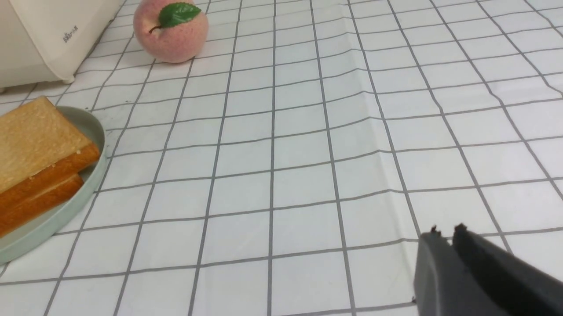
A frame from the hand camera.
In this image, the depth of the plate at (x=94, y=127) is roughly 0.37 metres.
Comparing how far the spot at pixel (x=495, y=129) and the spot at pixel (x=290, y=71) are from the camera, the farther is the spot at pixel (x=290, y=71).
Of the two, the spot at pixel (x=170, y=233) and the spot at pixel (x=93, y=89), the one nearest the camera is the spot at pixel (x=170, y=233).
Looking through the camera, the spot at pixel (x=352, y=233) is about 0.26 metres away.
